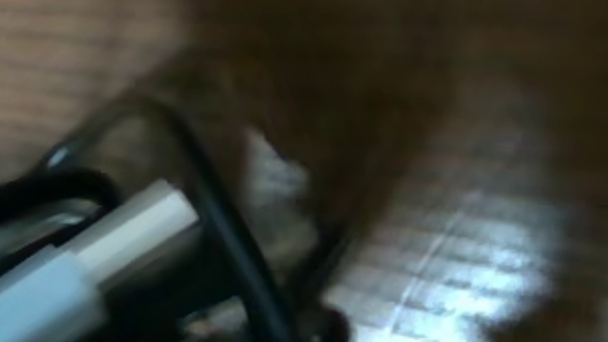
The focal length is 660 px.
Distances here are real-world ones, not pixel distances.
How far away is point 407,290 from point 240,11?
0.048m

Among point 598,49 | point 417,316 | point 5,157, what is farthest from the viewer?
point 5,157

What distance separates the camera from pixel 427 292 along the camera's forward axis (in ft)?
0.320

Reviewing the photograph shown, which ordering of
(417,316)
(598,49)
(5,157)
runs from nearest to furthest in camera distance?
(598,49) → (417,316) → (5,157)

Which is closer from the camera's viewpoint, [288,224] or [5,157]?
[288,224]

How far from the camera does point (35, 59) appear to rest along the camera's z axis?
117mm

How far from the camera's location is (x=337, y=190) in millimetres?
99

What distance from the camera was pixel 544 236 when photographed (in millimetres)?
88

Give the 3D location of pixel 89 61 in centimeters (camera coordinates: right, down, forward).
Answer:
(-3.7, -1.9, 11.2)

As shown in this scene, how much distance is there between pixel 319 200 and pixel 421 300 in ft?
0.071

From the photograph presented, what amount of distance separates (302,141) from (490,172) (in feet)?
0.089

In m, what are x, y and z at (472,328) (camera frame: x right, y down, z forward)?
(0.025, 0.023, 0.096)

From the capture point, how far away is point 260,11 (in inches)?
3.75

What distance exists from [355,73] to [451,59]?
0.043 feet

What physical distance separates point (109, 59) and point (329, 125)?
4.0 centimetres

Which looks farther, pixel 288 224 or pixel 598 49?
pixel 288 224

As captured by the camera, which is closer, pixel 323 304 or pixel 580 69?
pixel 580 69

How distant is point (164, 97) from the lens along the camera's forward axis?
10.7cm

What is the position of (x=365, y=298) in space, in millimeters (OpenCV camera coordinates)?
(10, 20, 102)

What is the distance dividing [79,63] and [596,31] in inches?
3.14

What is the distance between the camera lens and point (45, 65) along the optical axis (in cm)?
11.6

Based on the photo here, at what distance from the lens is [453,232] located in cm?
9.3

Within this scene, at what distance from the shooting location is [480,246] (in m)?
0.092
